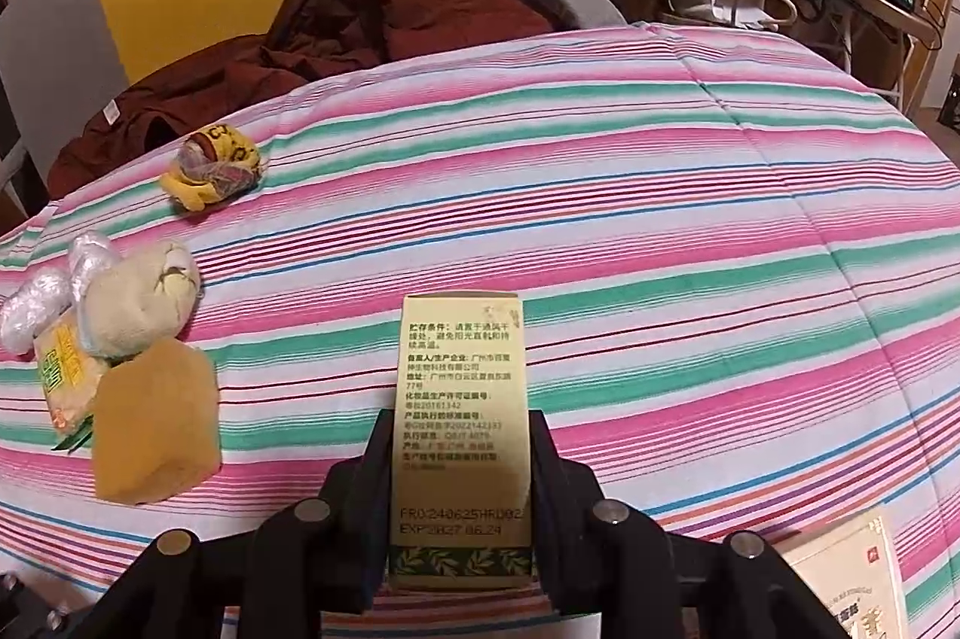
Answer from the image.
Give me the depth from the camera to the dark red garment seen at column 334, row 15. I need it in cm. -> 64.0
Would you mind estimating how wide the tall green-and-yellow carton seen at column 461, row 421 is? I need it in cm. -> 3.0
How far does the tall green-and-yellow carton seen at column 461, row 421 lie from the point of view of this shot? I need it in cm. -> 10.1
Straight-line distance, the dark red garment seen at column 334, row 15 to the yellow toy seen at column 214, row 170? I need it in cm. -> 54.0
